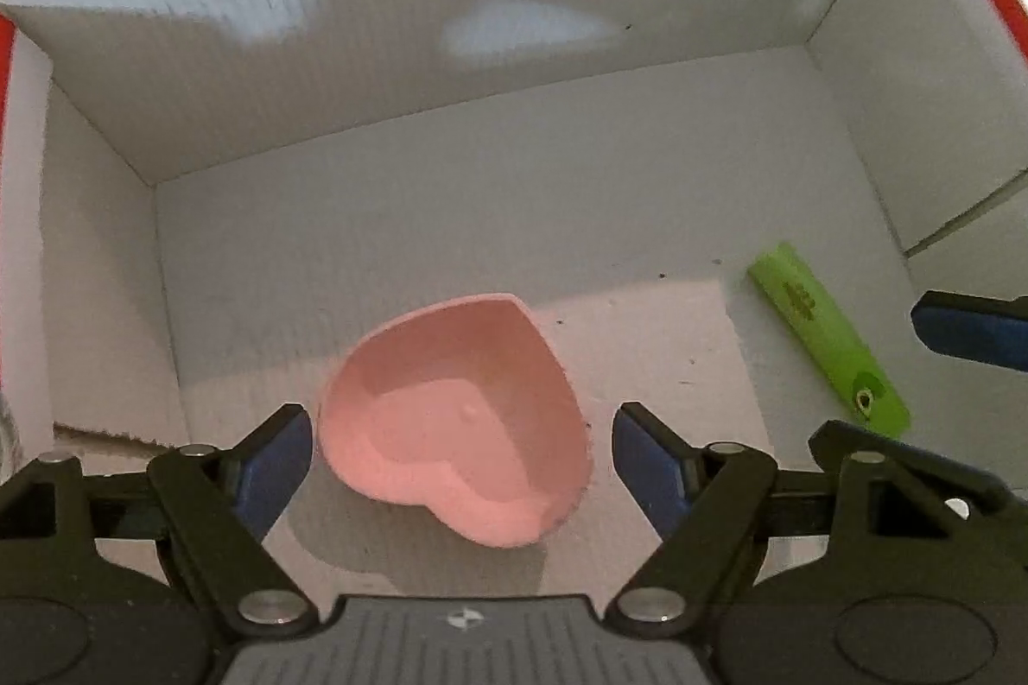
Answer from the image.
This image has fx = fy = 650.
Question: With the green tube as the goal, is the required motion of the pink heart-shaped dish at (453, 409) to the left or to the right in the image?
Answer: Right.

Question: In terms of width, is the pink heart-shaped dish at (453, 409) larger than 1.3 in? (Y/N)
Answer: Y.

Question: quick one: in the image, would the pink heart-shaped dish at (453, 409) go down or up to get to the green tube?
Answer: Up.

